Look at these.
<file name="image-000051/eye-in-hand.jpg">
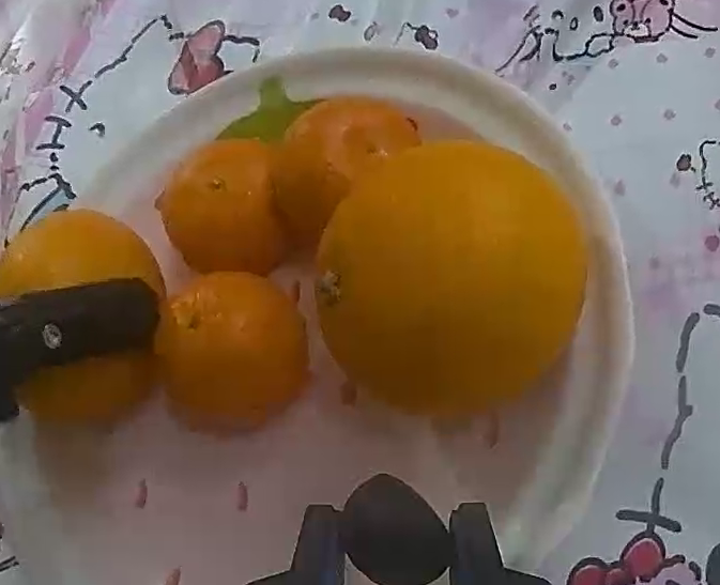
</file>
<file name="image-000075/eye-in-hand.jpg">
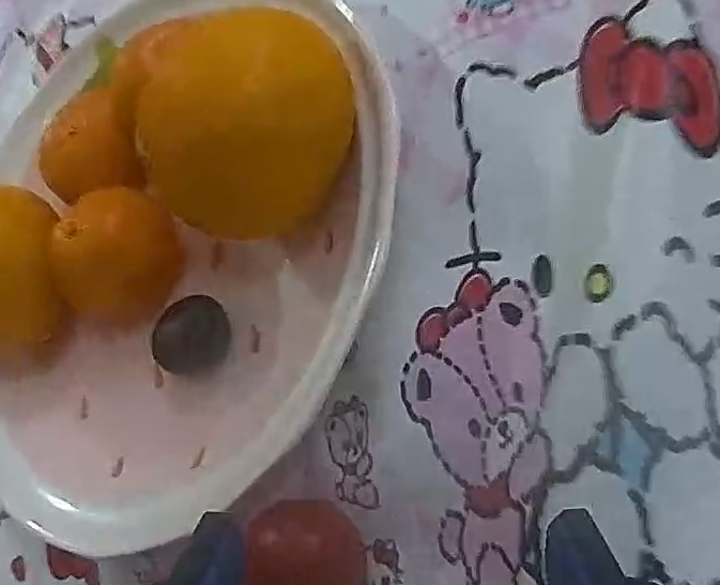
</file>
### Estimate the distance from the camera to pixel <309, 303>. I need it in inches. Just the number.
7.2

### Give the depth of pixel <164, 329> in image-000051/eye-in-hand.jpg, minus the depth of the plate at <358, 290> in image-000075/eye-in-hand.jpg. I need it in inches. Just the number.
0.9

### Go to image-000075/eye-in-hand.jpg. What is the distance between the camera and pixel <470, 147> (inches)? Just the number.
6.4

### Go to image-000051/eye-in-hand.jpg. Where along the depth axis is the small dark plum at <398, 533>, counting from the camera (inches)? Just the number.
4.6

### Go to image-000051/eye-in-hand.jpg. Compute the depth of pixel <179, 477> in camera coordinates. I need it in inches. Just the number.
7.5

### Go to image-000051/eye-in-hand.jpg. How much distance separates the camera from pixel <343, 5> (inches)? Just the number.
9.4

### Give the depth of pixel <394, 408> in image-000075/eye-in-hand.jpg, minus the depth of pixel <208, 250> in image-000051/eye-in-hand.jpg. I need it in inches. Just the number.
-1.3

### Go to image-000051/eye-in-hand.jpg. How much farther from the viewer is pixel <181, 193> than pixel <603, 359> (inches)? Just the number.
2.5

